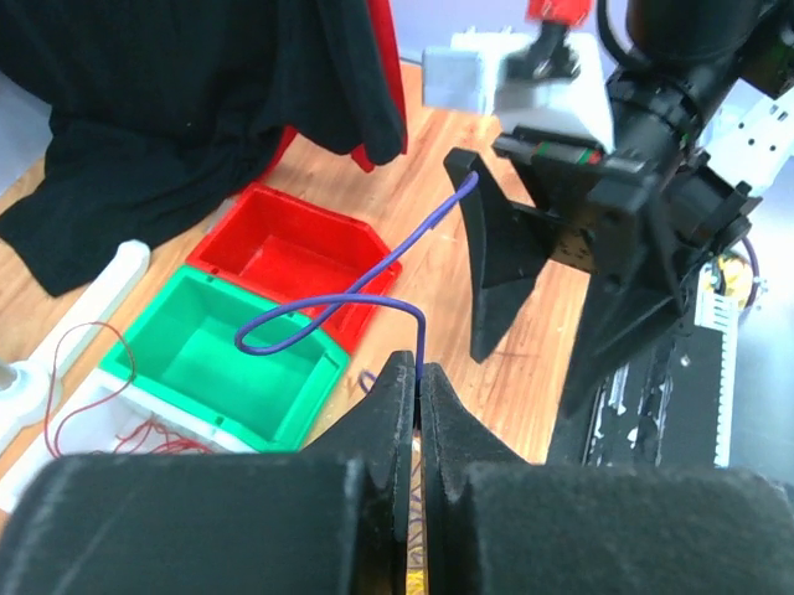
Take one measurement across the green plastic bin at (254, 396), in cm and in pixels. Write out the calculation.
Actual size ≈ 18.3 cm
Edge pixels: (142, 311), (321, 406)
Size in the image = sqrt((321 - 142)^2 + (406 - 311)^2) = 203 px
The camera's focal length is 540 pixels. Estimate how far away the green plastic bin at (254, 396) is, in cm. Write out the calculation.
Depth = focal length * actual size / size in the image = 540 * 18.3 / 203 = 48.7 cm
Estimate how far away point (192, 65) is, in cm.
49.2
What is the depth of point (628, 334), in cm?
26.3
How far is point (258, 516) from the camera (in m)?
0.03
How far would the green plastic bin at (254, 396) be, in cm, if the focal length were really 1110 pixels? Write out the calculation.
Depth = focal length * actual size / size in the image = 1110 * 18.3 / 203 = 100.1 cm
